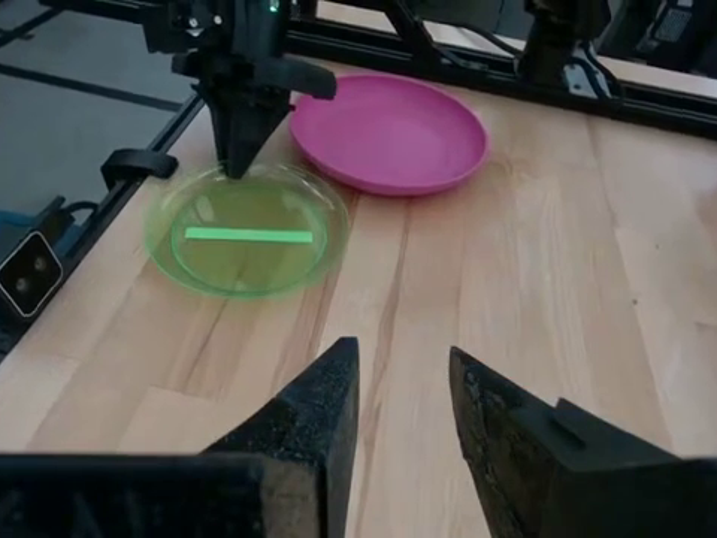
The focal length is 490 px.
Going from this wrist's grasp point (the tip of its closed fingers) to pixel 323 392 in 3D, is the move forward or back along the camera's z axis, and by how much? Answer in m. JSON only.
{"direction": "back", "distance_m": 0.032}

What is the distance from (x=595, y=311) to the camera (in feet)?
1.224

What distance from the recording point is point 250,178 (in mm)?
427

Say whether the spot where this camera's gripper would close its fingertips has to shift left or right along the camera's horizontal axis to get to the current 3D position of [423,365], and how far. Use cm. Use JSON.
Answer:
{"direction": "right", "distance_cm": 3.4}

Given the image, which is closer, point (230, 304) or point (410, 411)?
point (410, 411)

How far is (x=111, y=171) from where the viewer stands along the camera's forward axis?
1.354 ft

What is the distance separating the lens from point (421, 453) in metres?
0.282

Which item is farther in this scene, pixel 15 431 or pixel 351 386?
pixel 15 431

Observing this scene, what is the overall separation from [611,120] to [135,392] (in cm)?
57.9

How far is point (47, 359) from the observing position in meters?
0.291

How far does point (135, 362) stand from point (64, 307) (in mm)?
68

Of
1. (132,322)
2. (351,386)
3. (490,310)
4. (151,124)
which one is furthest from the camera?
(151,124)

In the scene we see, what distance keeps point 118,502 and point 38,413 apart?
0.956ft

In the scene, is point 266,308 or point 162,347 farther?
point 266,308

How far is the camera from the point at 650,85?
1.996ft

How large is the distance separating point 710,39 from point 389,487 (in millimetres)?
2846

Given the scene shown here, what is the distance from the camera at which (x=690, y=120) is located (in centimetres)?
56.6

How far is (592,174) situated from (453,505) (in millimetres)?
373

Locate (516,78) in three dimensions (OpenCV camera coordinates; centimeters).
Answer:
(18.6, -22.6, 57.9)

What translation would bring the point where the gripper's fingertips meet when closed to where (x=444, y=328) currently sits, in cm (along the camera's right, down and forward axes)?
(5.2, 2.3, 23.5)

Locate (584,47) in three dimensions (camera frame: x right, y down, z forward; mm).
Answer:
(274, -269, 591)

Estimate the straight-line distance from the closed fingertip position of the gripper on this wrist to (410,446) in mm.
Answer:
196

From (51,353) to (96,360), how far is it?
28mm

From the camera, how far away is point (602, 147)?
21.06 inches

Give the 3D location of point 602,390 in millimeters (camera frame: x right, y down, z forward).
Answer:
(163, 82, 326)

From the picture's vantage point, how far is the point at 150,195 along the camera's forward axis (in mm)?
397

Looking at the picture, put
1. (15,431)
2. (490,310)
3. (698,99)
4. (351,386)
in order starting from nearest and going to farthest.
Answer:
(351,386) → (15,431) → (490,310) → (698,99)
